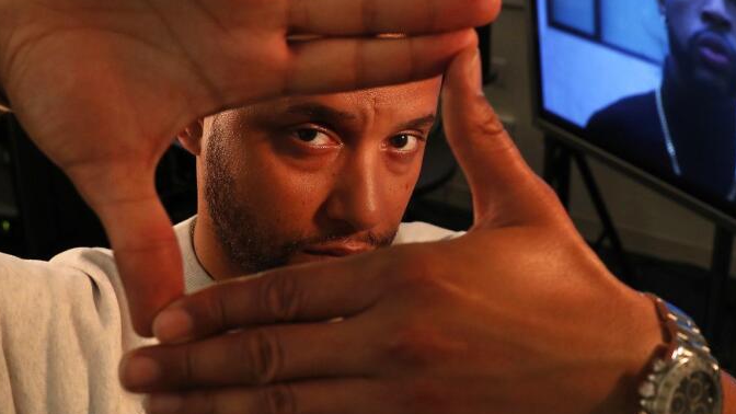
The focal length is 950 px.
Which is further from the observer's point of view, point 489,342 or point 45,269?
point 45,269

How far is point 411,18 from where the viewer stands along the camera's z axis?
2.08 feet

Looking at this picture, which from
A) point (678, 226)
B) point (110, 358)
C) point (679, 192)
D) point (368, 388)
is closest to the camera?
point (368, 388)

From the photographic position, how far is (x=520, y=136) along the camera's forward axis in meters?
3.73

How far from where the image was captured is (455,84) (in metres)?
0.63

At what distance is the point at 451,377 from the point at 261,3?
0.27 m

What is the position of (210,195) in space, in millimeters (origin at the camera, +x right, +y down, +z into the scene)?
(-182, -14, 1111)

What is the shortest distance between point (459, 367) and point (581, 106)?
1.87m

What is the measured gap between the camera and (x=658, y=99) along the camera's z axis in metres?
2.04

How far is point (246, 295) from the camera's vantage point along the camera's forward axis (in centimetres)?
59

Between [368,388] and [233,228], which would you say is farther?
[233,228]

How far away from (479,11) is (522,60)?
3.02 meters

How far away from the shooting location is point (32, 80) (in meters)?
0.63

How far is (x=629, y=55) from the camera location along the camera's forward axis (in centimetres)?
210

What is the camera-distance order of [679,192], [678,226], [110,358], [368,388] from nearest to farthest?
1. [368,388]
2. [110,358]
3. [679,192]
4. [678,226]

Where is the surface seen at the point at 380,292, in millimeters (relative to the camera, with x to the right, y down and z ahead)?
(8, 53, 593)

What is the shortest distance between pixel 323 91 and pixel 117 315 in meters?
0.49

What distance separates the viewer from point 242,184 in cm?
107

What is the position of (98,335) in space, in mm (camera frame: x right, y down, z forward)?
(-283, 135, 1019)

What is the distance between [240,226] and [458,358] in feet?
1.74

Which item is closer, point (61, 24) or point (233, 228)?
point (61, 24)

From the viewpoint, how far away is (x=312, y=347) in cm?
58

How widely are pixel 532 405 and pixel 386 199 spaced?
47 centimetres
